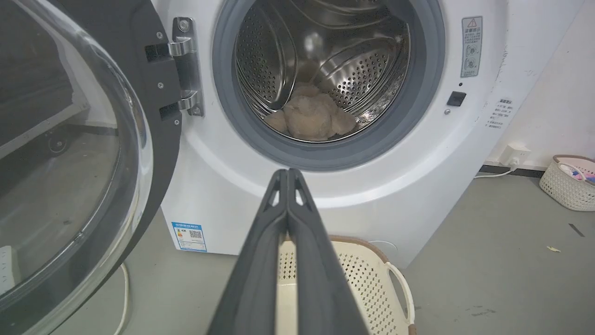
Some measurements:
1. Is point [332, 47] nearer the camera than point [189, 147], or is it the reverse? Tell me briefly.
Point [189, 147].
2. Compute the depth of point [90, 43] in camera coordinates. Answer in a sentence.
It's roughly 0.155 m from the lens.
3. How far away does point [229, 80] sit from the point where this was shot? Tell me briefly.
About 0.347 m.
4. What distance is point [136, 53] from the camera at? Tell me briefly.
0.243 m.
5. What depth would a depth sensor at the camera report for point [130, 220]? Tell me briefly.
Looks like 0.222 m.
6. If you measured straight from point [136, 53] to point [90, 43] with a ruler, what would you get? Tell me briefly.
approx 0.098 m
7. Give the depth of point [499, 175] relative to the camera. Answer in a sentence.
The depth is 1.039 m.
